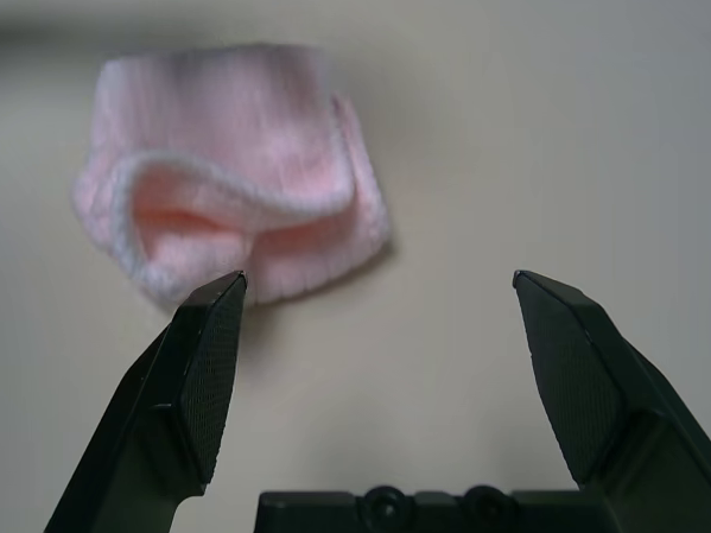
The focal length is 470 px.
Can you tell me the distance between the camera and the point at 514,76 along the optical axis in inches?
12.47

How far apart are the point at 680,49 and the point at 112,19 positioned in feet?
1.311

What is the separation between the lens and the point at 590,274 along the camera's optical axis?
0.268 m

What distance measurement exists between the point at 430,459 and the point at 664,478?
0.584 ft

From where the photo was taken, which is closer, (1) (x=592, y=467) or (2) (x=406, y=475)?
(1) (x=592, y=467)

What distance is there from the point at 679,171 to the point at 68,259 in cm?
37.6

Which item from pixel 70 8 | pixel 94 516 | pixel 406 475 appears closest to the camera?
pixel 94 516

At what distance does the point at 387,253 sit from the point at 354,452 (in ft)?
0.359

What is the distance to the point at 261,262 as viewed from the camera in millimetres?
244

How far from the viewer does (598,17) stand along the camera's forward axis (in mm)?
336

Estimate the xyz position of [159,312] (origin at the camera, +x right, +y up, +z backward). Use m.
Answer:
(-0.111, -0.026, -0.262)

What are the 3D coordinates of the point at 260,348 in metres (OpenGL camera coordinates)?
(-0.051, -0.044, -0.250)

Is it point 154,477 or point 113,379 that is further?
point 113,379

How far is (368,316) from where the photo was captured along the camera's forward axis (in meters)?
0.259

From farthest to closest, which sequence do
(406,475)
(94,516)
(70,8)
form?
(70,8) → (406,475) → (94,516)

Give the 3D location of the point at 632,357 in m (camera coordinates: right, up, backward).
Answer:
(0.048, -0.016, -0.082)

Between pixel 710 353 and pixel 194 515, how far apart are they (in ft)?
0.921

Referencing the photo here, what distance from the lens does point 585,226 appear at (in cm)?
27.8

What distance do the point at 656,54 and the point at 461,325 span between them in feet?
0.793

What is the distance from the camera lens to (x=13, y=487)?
0.227 m

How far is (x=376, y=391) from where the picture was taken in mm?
246

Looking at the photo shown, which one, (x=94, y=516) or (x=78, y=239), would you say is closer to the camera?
(x=94, y=516)

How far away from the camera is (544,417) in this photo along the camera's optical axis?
244 mm
